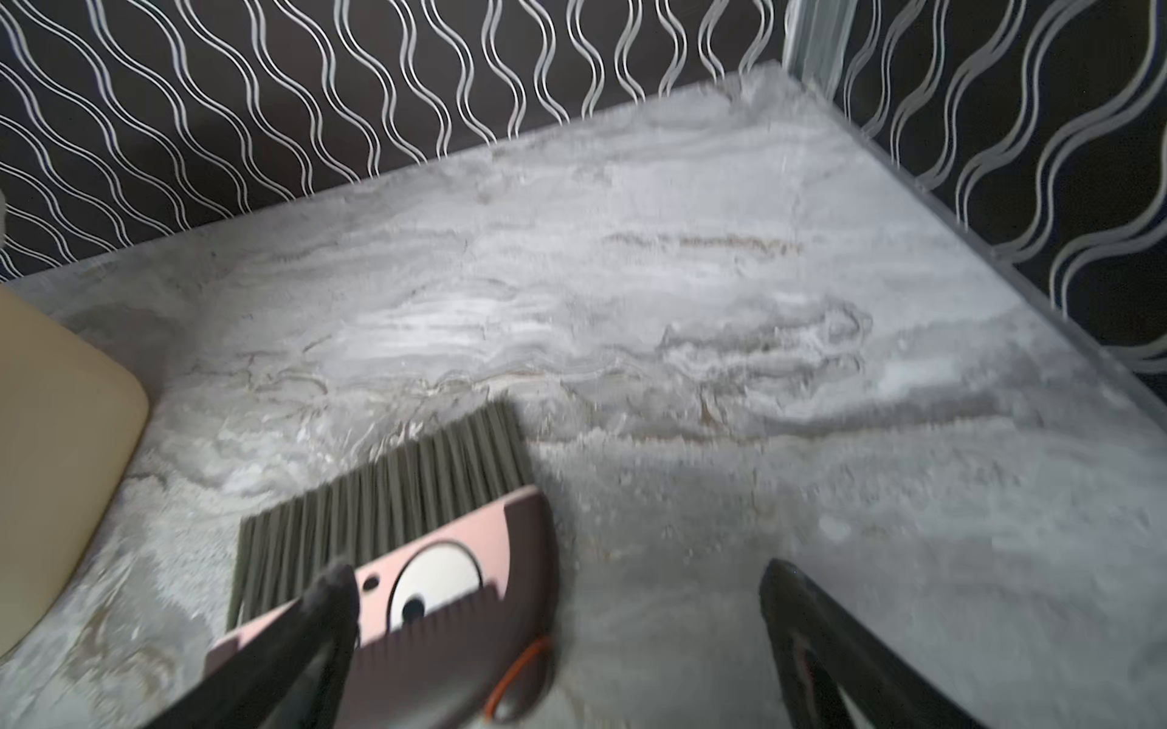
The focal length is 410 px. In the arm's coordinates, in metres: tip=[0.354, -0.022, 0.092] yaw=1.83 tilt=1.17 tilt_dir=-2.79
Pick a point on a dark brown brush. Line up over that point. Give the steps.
Dark brown brush: at (444, 474)
Going straight down, the gripper lands at: (603, 638)
Offset right in the picture ≈ -0.075 m
Offset up in the picture ≈ 0.068 m
Picture right, in the arm's axes = (cos(yaw), sin(yaw)) = (cos(1.83), sin(1.83)) = (-0.256, 0.967)
Picture up, in the arm's axes = (-sin(yaw), cos(yaw)) = (-0.967, -0.256)
Move = offset right * picture right + offset up * picture up = -0.075 * (-0.256, 0.967) + 0.068 * (-0.967, -0.256) = (-0.047, -0.090) m
Goal = tip + move = (0.354, -0.022) + (-0.047, -0.090) = (0.307, -0.112) m
Length of the move = sqrt((-0.047)^2 + (-0.090)^2) = 0.102 m
Lined up before the move (within 0.02 m)? 0.102 >= 0.02, so no
